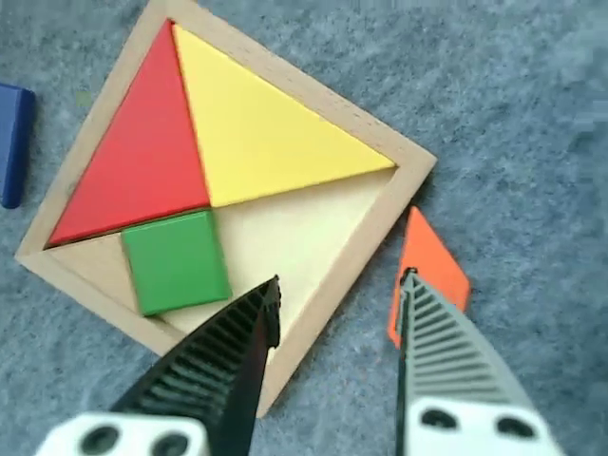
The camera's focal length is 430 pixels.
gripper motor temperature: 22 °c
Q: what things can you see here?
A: there's a wooden tray with red, yellow and green puzzle pieces, an orange piece, a blue piece, a grey carpet and the gripper's fingers.
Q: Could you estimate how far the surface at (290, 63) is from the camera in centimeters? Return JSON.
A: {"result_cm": 16.4}
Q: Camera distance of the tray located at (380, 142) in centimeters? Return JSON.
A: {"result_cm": 15.4}
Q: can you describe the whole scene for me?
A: a wooden puzzle tray sits at an angle on a grey carpet, partly filled with colourful shapes. a couple of pieces lie outside it, one on either side. the gripper's two ridged fingers reach in from the bottom, near the piece on the right.
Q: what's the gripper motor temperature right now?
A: the gripper motor is at 22 °c.
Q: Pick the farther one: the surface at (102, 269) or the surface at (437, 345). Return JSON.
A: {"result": "surface at (102, 269)"}
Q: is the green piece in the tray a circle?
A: no, it's a square.
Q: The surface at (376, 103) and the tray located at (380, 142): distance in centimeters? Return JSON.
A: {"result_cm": 1.8}
